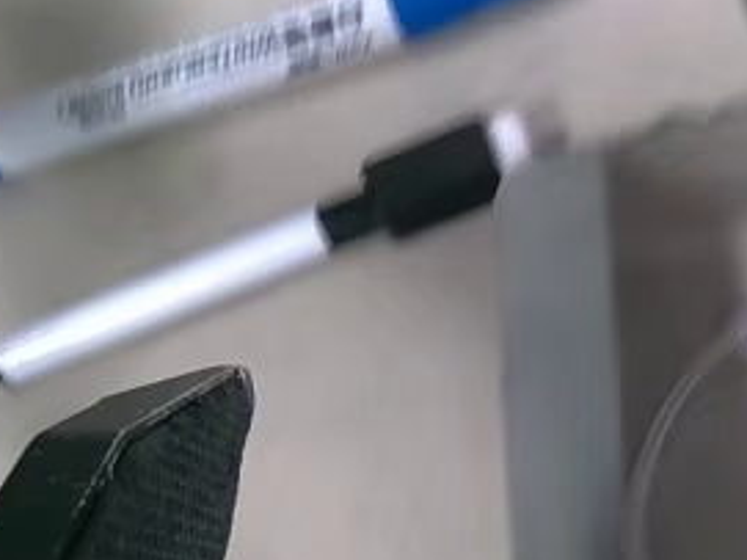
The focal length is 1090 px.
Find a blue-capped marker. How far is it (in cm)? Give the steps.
Position in the image: (362, 20)
Edges: (247, 26), (269, 89)
Apparent span = √((269 - 247)² + (89 - 26)²) = 67 px
Actual span ≈ 1.3 cm
Distance = focal length · actual span / apparent span = 1090 · 1.3 / 67 = 21.1 cm
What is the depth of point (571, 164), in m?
0.14
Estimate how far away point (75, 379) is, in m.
0.20
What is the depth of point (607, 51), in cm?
20.0
